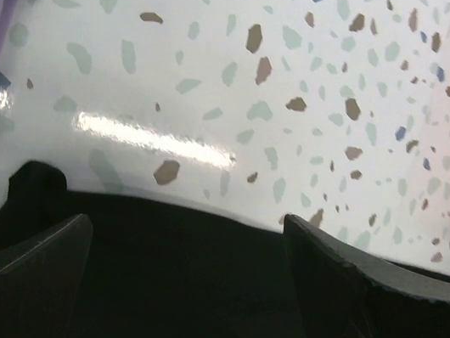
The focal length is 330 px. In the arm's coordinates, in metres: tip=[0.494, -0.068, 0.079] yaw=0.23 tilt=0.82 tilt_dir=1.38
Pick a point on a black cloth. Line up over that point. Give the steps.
Black cloth: at (186, 287)
Where the gripper would land: (146, 194)
Error right in the picture: about 0.024 m
Error up in the picture: about -0.063 m
Picture right, in the arm's axes = (cos(yaw), sin(yaw)) = (cos(0.23), sin(0.23)) = (0.974, 0.228)
Picture up, in the arm's axes = (-sin(yaw), cos(yaw)) = (-0.228, 0.974)
Move = error right * picture right + error up * picture up = 0.024 * (0.974, 0.228) + (-0.063) * (-0.228, 0.974) = (0.038, -0.056) m
New position = tip + move = (0.494, -0.068) + (0.038, -0.056) = (0.532, -0.124) m
Distance to move = sqrt(0.038^2 + (-0.056)^2) = 0.068 m
Lined up to begin with (within 0.02 m)? 0.068 >= 0.02, so no
